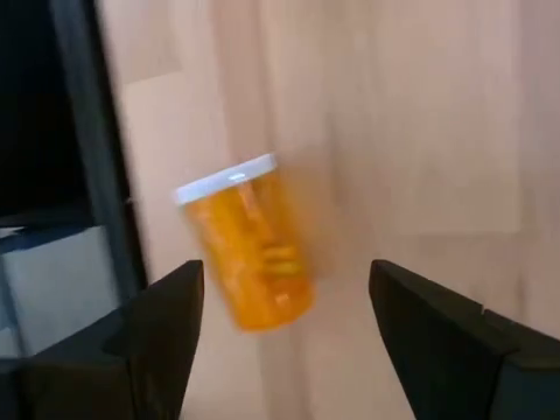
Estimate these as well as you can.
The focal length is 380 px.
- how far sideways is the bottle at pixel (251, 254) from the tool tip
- Left by 14 millimeters.
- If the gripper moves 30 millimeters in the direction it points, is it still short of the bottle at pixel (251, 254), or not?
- Yes.
